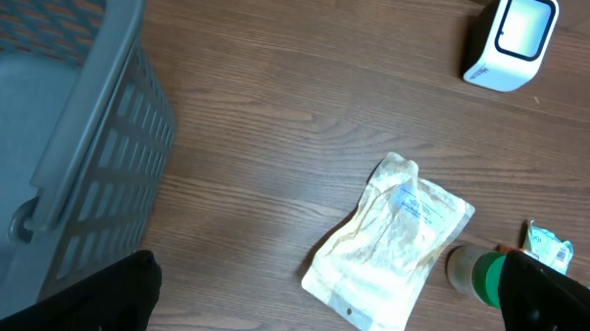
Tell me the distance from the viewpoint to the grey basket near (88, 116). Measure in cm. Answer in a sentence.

It's roughly 15.7 cm from the lens.

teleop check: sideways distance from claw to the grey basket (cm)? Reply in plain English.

11.2 cm to the left to line up with the grey basket.

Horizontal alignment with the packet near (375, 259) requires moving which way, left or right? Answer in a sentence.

For the packet near (375, 259), it's right.

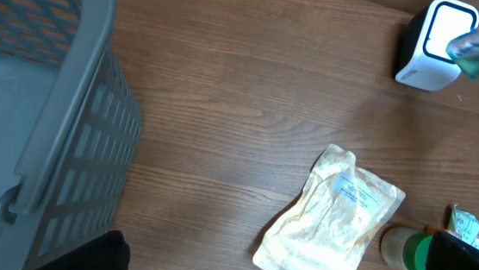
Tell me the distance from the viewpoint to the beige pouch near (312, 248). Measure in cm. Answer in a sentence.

It's roughly 41.0 cm from the lens.

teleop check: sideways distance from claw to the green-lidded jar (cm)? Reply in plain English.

19.6 cm to the right to line up with the green-lidded jar.

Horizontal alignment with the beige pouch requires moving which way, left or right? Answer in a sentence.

For the beige pouch, it's right.

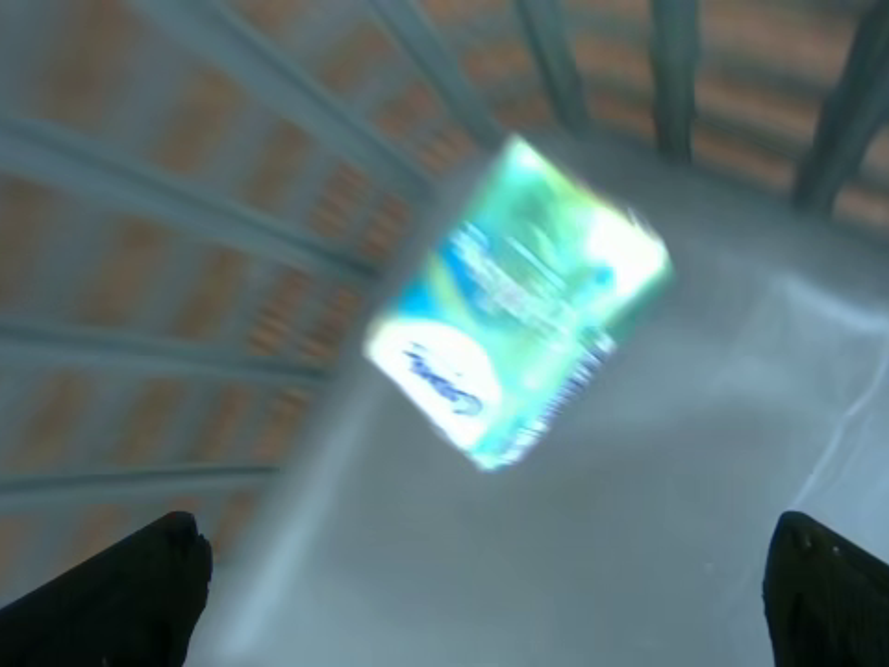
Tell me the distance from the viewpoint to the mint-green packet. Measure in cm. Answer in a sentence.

It's roughly 16.7 cm from the lens.

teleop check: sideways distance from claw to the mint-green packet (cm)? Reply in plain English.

1.1 cm to the right to line up with the mint-green packet.

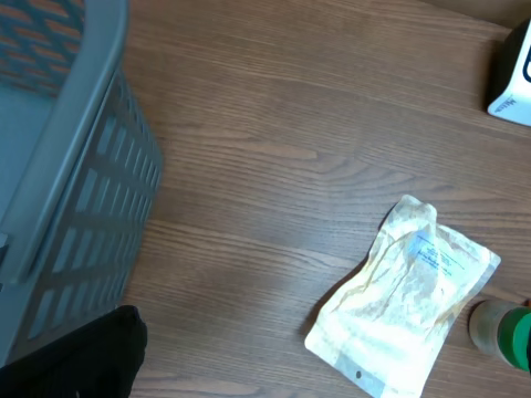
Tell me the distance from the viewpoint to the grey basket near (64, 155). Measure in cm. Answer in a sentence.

It's roughly 15.7 cm from the lens.

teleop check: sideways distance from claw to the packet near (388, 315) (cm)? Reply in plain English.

8.0 cm to the right to line up with the packet near (388, 315).

